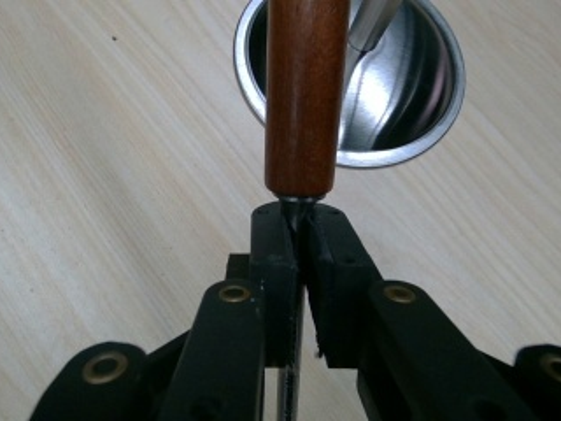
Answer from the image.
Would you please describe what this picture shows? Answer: A black gripper holds a metal-shafted tool by the part just below its brown wooden handle, with a round, shiny metal container behind it on a pale wood-grain surface.
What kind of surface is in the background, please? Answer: Pale wood-grain surface
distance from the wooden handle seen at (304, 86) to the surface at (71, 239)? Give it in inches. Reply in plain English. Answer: The estimated distance from the surface at (71, 239) to the wooden handle seen at (304, 86) is 6.4 in.
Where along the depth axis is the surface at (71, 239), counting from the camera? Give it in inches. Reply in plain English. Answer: The camera is separated from the surface at (71, 239) by 7.5 in.
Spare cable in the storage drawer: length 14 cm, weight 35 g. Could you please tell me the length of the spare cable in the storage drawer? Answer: The spare cable is 14 cm long.
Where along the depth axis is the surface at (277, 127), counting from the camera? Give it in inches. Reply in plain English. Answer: The distance from the camera to the surface at (277, 127) is 3.4 in.
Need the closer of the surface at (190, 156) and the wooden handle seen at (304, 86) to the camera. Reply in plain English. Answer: Measured from the camera, the closer of the surface at (190, 156) and the wooden handle seen at (304, 86) is the wooden handle seen at (304, 86).
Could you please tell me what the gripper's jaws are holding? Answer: A tool with a brown handle
